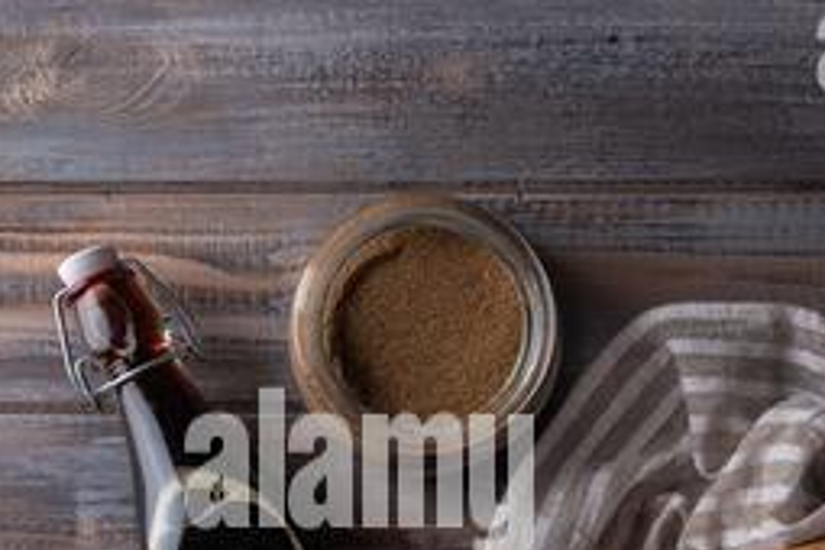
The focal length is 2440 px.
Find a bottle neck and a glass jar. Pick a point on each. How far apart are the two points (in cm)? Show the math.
Bottle neck: at (137, 344), depth ~ 90.2 cm
Glass jar: at (331, 283), depth ~ 94.0 cm
Difference in the image plane ~ 7.6 cm
Depth difference = 94.0 - 90.2 = 3.8 cm
Straight-line distance = sqrt(difference in the image plane**2 + depth difference**2) = sqrt(7.6**2 + 3.8**2) = 8.5 cm
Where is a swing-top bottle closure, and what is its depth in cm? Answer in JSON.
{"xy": [124, 360], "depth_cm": 90.5}
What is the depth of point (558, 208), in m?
0.97
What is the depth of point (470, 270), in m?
0.94
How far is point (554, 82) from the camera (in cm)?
97.3
